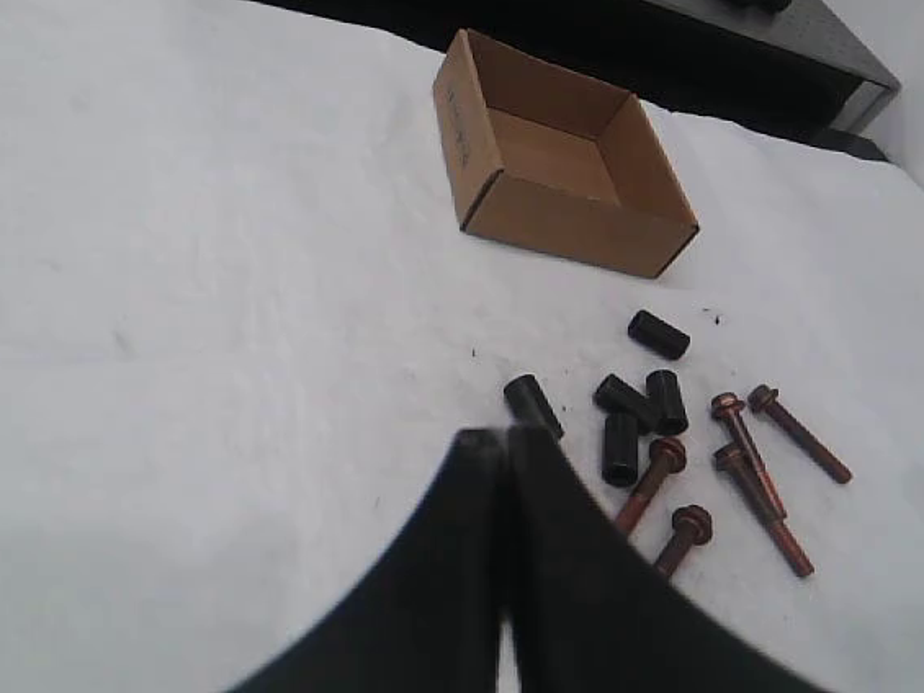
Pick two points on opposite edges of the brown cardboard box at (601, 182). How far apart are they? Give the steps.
True span ~ 17.9 cm
Endpoints: (439, 119), (695, 219)
Span in pixels = sqrt((695 - 439)**2 + (219 - 119)**2) = 275 px
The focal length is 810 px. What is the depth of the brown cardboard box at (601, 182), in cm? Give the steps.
Distance = focal length * true span / span in pixels = 810 * 17.9 / 275 = 52.7 cm
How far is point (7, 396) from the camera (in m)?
0.290
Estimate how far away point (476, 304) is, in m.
0.441
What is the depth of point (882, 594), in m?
0.426
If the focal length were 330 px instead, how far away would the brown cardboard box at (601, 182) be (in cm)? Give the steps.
Distance = focal length * true span / span in pixels = 330 * 17.9 / 275 = 21.5 cm
